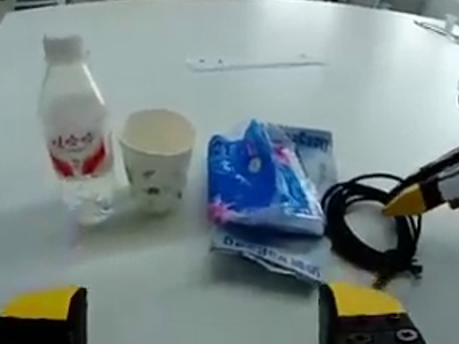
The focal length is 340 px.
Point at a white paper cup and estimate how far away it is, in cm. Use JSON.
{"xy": [155, 136], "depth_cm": 30.7}
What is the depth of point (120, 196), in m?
0.325
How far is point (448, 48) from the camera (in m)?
1.009
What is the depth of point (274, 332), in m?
0.221
